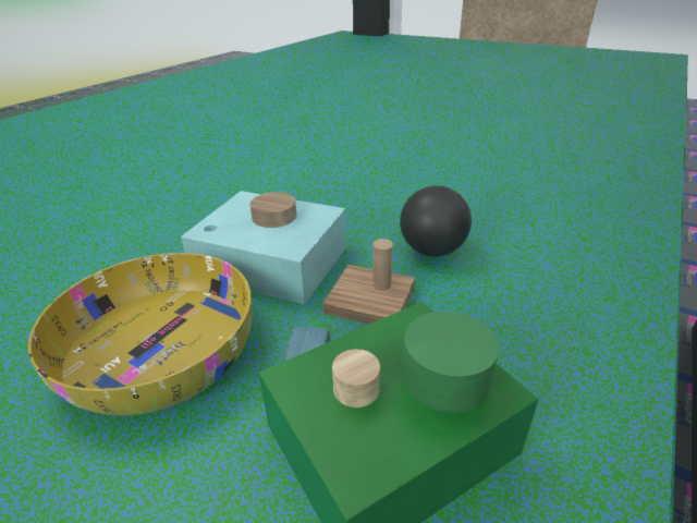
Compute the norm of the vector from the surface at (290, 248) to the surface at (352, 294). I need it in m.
0.06 meters.
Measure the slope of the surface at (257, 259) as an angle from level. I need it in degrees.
90 degrees.
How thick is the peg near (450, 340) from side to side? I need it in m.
0.05 meters.
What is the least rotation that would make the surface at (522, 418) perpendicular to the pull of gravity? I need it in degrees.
90 degrees.
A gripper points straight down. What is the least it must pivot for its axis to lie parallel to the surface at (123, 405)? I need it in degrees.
12 degrees.
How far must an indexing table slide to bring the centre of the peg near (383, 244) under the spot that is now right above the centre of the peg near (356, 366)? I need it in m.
0.15 meters.
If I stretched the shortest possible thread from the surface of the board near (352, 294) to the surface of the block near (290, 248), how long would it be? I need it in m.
0.02 meters.
